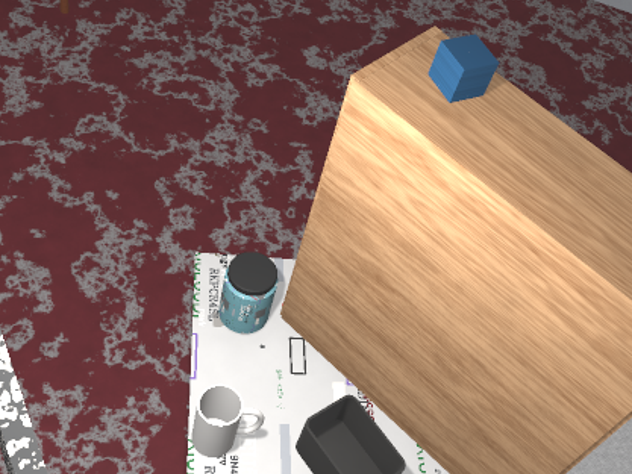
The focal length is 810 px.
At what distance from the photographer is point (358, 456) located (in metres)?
1.251

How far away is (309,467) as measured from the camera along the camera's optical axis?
4.011ft

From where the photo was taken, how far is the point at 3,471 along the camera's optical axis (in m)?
1.835

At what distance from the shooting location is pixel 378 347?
1224mm

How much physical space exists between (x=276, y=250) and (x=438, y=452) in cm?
119.7

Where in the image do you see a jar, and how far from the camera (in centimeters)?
(247, 293), 125.6 centimeters

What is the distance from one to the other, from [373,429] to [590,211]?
490 millimetres

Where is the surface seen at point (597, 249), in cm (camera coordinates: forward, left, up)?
(88.0, -31.0, -1.3)

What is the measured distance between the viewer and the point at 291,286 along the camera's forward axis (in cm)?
130.9

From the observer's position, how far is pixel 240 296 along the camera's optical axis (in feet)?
4.148

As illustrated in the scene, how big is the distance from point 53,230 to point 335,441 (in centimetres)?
130.1

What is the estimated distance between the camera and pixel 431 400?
47.15 inches

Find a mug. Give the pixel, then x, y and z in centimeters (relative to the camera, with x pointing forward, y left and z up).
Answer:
(220, 411), at (122.2, 14.5, -26.5)

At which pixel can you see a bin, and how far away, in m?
[350,455], 1.250 m

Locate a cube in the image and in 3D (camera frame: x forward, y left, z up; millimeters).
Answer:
[463,68], at (941, -170, 194)

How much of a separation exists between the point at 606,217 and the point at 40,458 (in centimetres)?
65.4

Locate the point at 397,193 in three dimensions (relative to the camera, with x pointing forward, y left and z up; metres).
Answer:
(1.016, -0.103, 0.055)

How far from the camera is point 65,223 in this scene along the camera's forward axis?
2.287 metres
